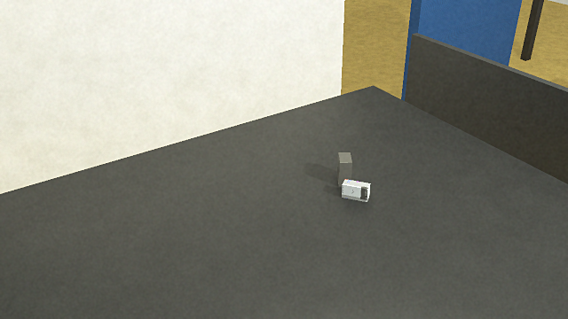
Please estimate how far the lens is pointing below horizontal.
31 degrees.
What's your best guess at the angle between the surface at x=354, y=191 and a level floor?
89 degrees.
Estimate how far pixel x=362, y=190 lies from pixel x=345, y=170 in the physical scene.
6.1 cm.
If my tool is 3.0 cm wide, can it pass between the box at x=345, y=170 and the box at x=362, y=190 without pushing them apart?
Nope.
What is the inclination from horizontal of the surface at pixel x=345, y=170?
90 degrees.
